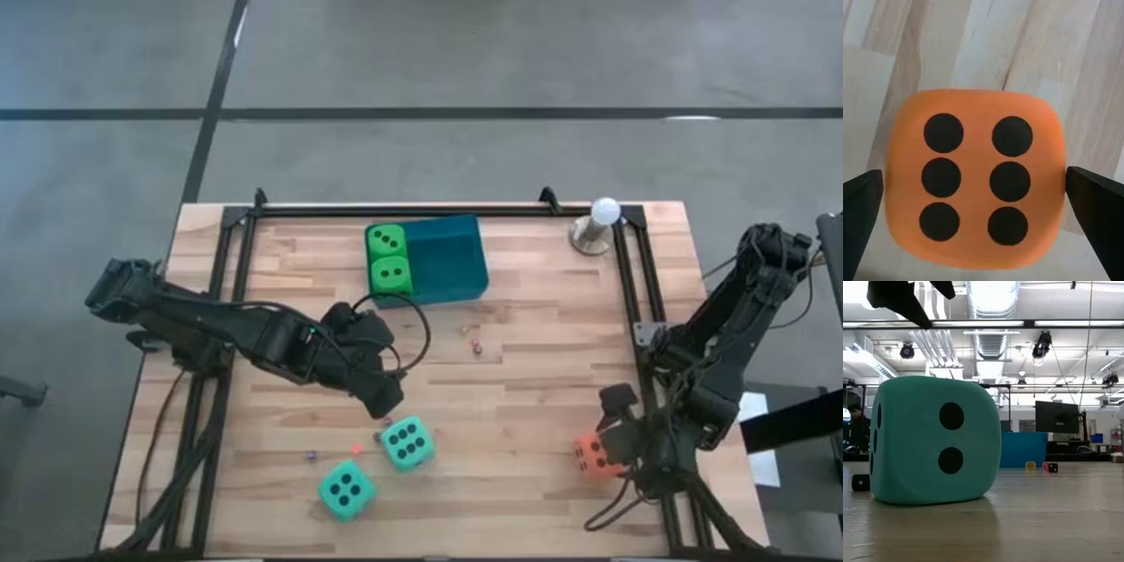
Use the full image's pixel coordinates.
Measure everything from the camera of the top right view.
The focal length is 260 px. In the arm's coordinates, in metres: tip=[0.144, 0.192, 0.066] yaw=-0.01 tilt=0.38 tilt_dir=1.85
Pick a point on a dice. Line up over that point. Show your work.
Dice: pixel (973, 181)
Where the gripper would land: (980, 182)
Offset right in the image ≈ -0.003 m
Offset up in the image ≈ 0.000 m
Image right, in the arm's axes = (cos(yaw), sin(yaw)) = (cos(-0.01), sin(-0.01)) = (1.000, -0.010)
Image up, in the arm's axes = (-sin(yaw), cos(yaw)) = (0.010, 1.000)
Move = offset right · image right + offset up · image up = -0.003 · (1.000, -0.010) + 0.000 · (0.010, 1.000) = (-0.003, 0.000) m
Target = tip + move = (0.144, 0.192) + (-0.003, 0.000) = (0.141, 0.192) m
Distance to move = √((-0.003)² + 0.000²) = 0.003 m
Lined up already (within 0.02 m)? 0.003 < 0.02, so yes
